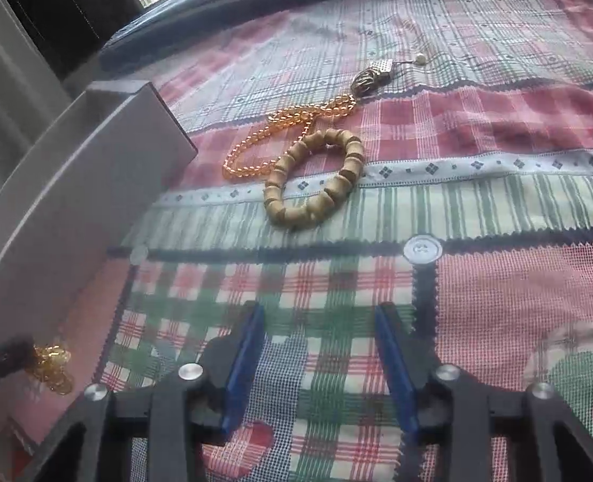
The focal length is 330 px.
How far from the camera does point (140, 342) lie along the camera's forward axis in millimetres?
234

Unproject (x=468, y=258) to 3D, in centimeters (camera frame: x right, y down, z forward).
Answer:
(9.8, 1.1, 17.1)

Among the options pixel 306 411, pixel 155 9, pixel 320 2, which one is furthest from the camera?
pixel 155 9

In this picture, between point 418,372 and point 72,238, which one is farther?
point 72,238

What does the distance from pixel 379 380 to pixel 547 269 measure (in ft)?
0.372

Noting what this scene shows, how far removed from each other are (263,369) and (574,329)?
0.179 metres

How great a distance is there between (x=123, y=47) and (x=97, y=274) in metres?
0.651

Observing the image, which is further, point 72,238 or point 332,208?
point 72,238

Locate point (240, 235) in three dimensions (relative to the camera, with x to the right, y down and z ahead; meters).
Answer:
(-0.044, -0.004, 0.253)

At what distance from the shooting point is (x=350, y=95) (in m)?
0.292

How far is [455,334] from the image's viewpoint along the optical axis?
15.3cm

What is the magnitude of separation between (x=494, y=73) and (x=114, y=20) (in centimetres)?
98.9

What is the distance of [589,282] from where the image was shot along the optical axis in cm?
13.0

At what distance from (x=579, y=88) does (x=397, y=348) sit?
308mm

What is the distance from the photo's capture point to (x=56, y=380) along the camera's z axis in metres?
0.171

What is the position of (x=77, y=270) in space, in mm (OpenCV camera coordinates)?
(-227, 34, 285)

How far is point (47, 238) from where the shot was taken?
0.248m

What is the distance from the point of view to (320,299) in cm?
19.5

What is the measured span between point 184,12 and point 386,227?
65.7cm

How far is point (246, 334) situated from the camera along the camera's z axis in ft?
0.318

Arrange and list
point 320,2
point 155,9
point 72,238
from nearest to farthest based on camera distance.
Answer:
point 72,238 → point 320,2 → point 155,9

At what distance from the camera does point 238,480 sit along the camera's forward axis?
0.490 ft

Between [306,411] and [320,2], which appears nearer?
[306,411]
